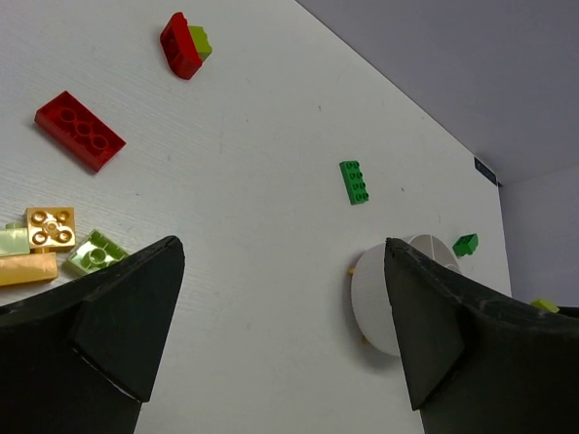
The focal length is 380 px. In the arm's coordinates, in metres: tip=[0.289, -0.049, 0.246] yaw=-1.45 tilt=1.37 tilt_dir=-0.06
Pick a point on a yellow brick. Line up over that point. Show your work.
Yellow brick: pixel (51, 227)
Where the gripper would land: (102, 311)
Gap right in the image ≈ -0.053 m
Gap up in the image ≈ 0.055 m
Image right, in the arm's axes = (cos(yaw), sin(yaw)) = (cos(-1.45), sin(-1.45)) = (0.121, -0.993)
Image up, in the arm's axes = (-sin(yaw), cos(yaw)) = (0.993, 0.121)
Move = gap right × image right + gap up × image up = -0.053 × (0.121, -0.993) + 0.055 × (0.993, 0.121) = (0.048, 0.059) m
Goal = tip + move = (0.289, -0.049) + (0.048, 0.059) = (0.337, 0.010) m
Length of the move = √(0.048² + 0.059²) = 0.076 m
Lined up already (within 0.02 m)? 0.076 ≥ 0.02, so no
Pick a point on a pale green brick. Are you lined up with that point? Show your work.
Pale green brick: pixel (96, 252)
Where the gripper would land: (102, 311)
Gap right in the image ≈ -0.017 m
Gap up in the image ≈ 0.042 m
Image right, in the arm's axes = (cos(yaw), sin(yaw)) = (cos(-1.45), sin(-1.45)) = (0.121, -0.993)
Image up, in the arm's axes = (-sin(yaw), cos(yaw)) = (0.993, 0.121)
Move = gap right × image right + gap up × image up = -0.017 × (0.121, -0.993) + 0.042 × (0.993, 0.121) = (0.040, 0.022) m
Goal = tip + move = (0.289, -0.049) + (0.040, 0.022) = (0.329, -0.027) m
Length of the move = √(0.040² + 0.022²) = 0.046 m
Lined up (within 0.02 m)? 0.046 ≥ 0.02, so no
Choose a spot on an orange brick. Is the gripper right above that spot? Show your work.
Orange brick: pixel (20, 269)
Where the gripper would land: (102, 311)
Gap right in the image ≈ -0.065 m
Gap up in the image ≈ 0.019 m
Image right, in the arm's axes = (cos(yaw), sin(yaw)) = (cos(-1.45), sin(-1.45)) = (0.121, -0.993)
Image up, in the arm's axes = (-sin(yaw), cos(yaw)) = (0.993, 0.121)
Move = gap right × image right + gap up × image up = -0.065 × (0.121, -0.993) + 0.019 × (0.993, 0.121) = (0.011, 0.067) m
Goal = tip + move = (0.289, -0.049) + (0.011, 0.067) = (0.300, 0.018) m
Length of the move = √(0.011² + 0.067²) = 0.068 m
Lined up (within 0.02 m)? 0.068 ≥ 0.02, so no
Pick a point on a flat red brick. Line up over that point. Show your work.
Flat red brick: pixel (79, 130)
Where the gripper would land: (102, 311)
Gap right in the image ≈ -0.053 m
Gap up in the image ≈ 0.144 m
Image right, in the arm's axes = (cos(yaw), sin(yaw)) = (cos(-1.45), sin(-1.45)) = (0.121, -0.993)
Image up, in the arm's axes = (-sin(yaw), cos(yaw)) = (0.993, 0.121)
Move = gap right × image right + gap up × image up = -0.053 × (0.121, -0.993) + 0.144 × (0.993, 0.121) = (0.137, 0.070) m
Goal = tip + move = (0.289, -0.049) + (0.137, 0.070) = (0.426, 0.021) m
Length of the move = √(0.137² + 0.070²) = 0.154 m
Lined up already (within 0.02 m)? 0.154 ≥ 0.02, so no
